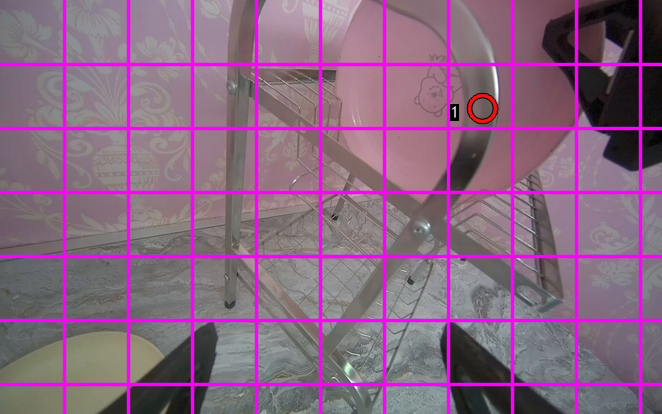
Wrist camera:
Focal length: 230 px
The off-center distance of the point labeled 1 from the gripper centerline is 62 millimeters to the right.
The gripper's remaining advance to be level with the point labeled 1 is 34 millimeters.
